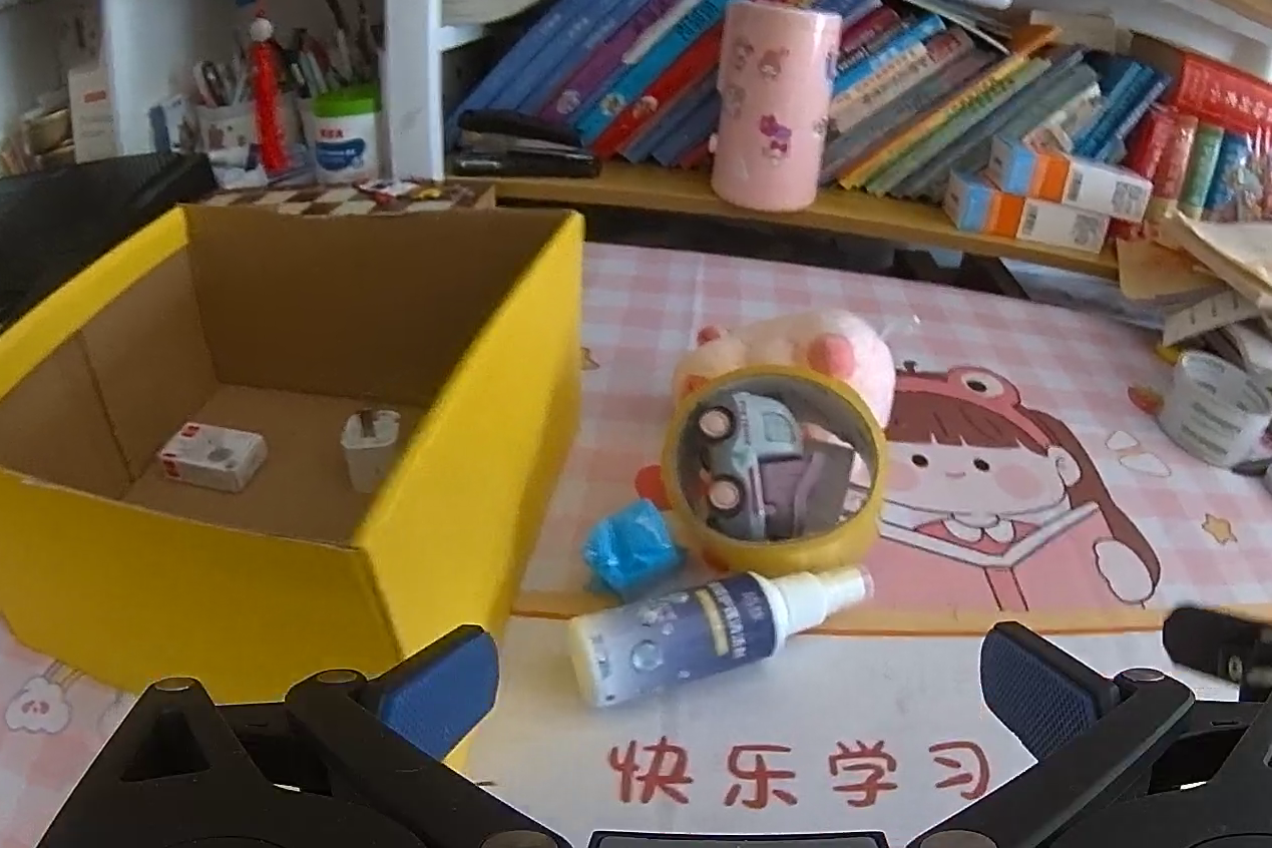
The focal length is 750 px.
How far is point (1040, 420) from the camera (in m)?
0.448
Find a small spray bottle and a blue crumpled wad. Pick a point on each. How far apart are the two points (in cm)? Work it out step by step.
Small spray bottle: pixel (715, 627), depth: about 25.5 cm
Blue crumpled wad: pixel (626, 543), depth: about 27.3 cm
Difference across the image: about 4.3 cm
Depth difference = 27.3 - 25.5 = 1.8 cm
Total distance = sqrt(difference across the image^2 + depth difference^2) = sqrt(4.3^2 + 1.8^2) = 4.7 cm
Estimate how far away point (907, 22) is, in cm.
54.3
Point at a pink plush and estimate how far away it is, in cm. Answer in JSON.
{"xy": [821, 349], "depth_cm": 33.1}
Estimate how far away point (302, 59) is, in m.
0.636
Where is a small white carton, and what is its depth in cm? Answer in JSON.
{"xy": [213, 454], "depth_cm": 30.4}
